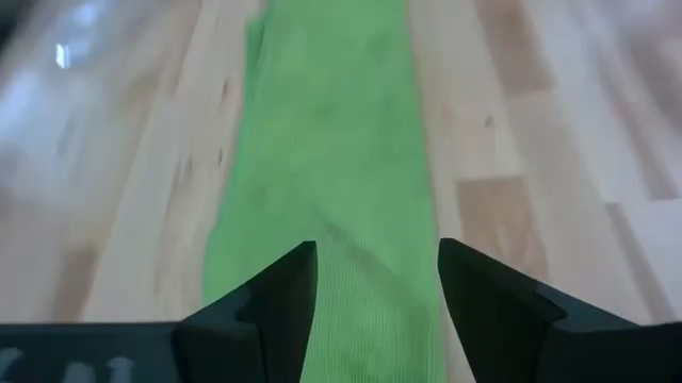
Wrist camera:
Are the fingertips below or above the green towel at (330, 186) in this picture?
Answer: Below.
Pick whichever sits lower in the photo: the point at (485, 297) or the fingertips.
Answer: The point at (485, 297).
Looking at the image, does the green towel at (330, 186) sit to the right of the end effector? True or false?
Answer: False.
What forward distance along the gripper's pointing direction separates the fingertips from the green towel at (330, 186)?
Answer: About 14 centimeters.
